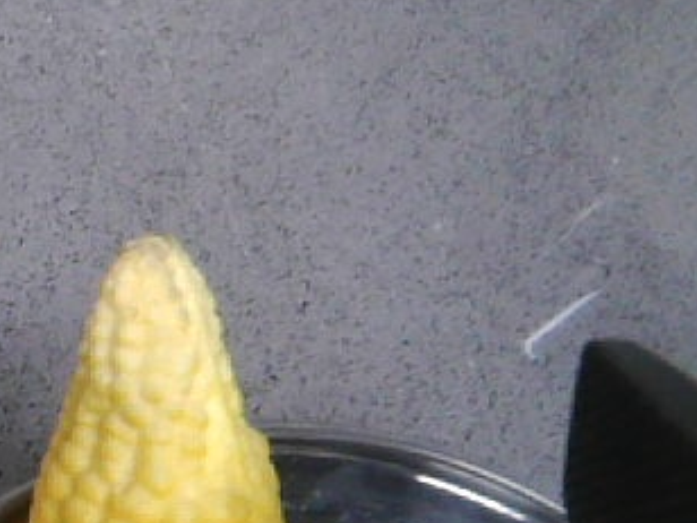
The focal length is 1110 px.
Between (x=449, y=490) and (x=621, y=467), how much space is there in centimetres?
11.8

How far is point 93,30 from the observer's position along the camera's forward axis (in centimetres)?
42.2

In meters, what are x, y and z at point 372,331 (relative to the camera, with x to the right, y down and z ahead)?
(0.008, 0.025, 0.414)

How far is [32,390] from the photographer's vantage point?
338 mm

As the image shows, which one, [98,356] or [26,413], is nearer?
[98,356]

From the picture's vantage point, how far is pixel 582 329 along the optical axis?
1.527ft

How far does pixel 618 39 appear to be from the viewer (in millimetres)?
585

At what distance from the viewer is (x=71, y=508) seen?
0.509 feet

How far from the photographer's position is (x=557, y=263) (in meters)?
0.478

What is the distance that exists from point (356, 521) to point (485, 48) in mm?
347

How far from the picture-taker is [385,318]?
1.378ft

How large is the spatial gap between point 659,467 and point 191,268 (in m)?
0.073

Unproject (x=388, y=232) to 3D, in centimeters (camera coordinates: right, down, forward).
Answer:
(1.5, -1.2, 44.2)

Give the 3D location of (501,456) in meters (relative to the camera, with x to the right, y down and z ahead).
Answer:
(0.052, 0.067, 0.411)

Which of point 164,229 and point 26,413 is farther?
point 164,229

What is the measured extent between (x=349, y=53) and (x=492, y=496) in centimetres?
29.0

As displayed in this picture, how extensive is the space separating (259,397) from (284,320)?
33 mm

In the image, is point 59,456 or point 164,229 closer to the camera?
point 59,456

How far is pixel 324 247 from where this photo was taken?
423mm

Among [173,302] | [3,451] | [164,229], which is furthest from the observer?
[164,229]

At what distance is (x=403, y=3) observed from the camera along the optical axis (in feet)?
1.709

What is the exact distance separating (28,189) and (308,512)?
0.642 feet

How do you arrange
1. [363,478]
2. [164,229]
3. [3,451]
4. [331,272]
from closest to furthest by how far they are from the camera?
[363,478], [3,451], [164,229], [331,272]
